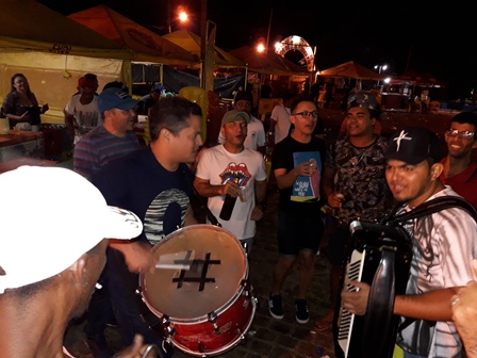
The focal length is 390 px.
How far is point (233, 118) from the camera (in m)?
2.723
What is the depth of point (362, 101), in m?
2.590
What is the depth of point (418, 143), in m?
1.387
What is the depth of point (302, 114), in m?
2.598
